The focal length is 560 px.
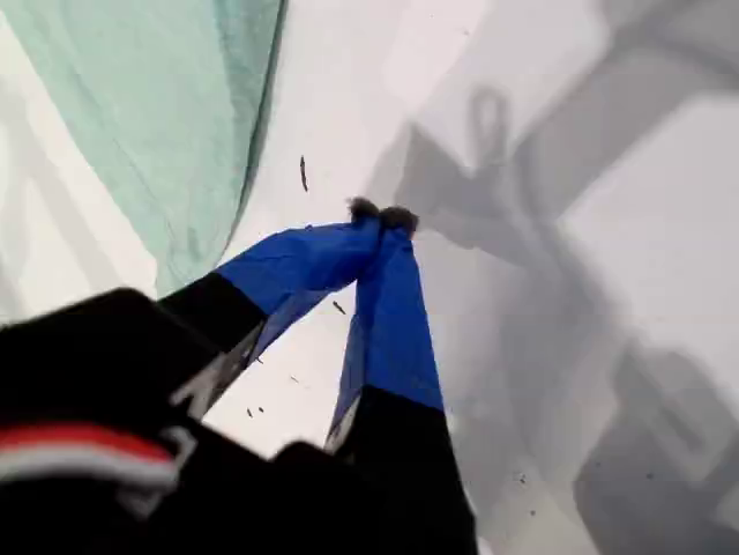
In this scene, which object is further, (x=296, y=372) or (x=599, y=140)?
(x=296, y=372)

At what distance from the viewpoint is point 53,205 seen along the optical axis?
325mm

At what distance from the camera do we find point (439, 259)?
0.161 metres

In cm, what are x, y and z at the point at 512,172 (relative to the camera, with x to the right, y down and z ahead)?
(3.6, -2.6, 14.1)

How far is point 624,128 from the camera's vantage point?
0.123m

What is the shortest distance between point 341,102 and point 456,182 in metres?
0.046

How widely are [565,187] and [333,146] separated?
0.243 feet

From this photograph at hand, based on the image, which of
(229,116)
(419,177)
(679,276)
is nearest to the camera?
(679,276)

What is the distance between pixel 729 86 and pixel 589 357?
6.6 cm

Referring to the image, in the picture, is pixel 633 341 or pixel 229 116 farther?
pixel 229 116

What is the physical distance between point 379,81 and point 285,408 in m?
0.129

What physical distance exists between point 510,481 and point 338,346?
70 mm

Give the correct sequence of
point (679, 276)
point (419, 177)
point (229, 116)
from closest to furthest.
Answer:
1. point (679, 276)
2. point (419, 177)
3. point (229, 116)

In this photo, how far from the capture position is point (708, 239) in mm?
118

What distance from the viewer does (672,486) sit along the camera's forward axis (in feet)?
0.443

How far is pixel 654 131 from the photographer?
0.120 meters

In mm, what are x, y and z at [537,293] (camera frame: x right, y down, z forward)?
(44, 4, 144)

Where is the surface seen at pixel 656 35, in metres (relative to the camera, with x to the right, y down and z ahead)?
(0.059, -0.049, 0.115)

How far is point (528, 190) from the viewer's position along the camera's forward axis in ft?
0.458

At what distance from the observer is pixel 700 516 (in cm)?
13.3

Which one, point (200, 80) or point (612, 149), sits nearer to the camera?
point (612, 149)

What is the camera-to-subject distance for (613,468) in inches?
5.63
